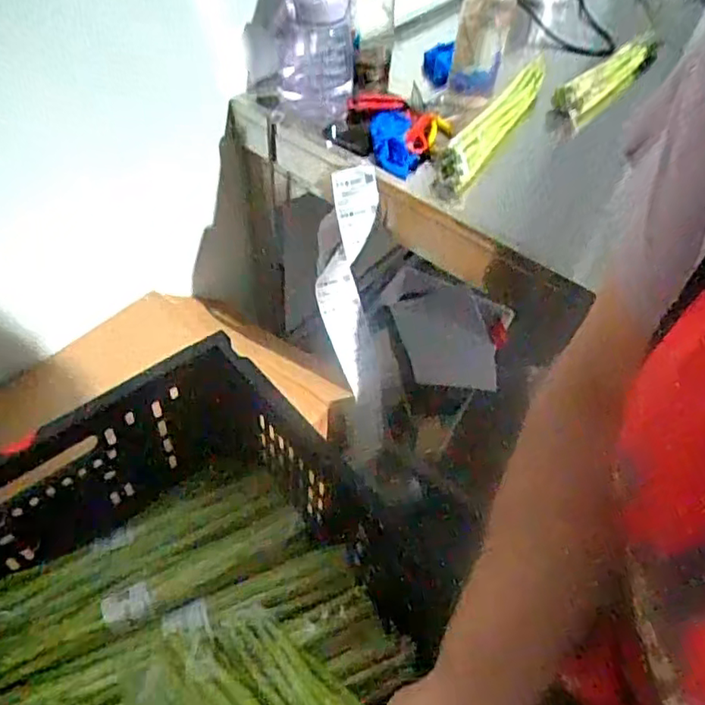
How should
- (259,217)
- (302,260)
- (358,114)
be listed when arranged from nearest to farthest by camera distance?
(358,114) < (259,217) < (302,260)

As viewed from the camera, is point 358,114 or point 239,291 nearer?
point 358,114

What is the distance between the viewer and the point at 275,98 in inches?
36.24

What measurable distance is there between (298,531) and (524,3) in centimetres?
108.3

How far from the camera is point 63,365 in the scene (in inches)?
37.57

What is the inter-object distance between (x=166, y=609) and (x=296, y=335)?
97.0cm

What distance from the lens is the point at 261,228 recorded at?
114.8 centimetres

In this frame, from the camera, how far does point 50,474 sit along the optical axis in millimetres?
539

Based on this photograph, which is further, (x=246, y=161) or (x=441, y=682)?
(x=246, y=161)

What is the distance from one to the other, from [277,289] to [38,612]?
34.95 inches

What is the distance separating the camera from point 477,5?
89.1 cm

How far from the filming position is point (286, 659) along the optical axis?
1.605 ft

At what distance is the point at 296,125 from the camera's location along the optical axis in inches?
34.64

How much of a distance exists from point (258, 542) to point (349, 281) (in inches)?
15.52

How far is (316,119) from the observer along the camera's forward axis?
88.9cm

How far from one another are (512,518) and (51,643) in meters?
0.409

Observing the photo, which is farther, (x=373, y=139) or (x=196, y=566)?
(x=373, y=139)

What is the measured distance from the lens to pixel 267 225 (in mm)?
1143

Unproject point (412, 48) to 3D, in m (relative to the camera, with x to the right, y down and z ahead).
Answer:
(0.112, -0.565, 1.129)

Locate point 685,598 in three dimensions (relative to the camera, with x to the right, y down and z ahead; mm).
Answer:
(133, 98, 242)

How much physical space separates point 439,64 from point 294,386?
1.955 ft

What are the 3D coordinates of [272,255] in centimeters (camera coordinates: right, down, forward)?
(-16.2, -19.8, 123.1)

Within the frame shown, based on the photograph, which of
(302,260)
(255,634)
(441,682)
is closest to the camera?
(441,682)
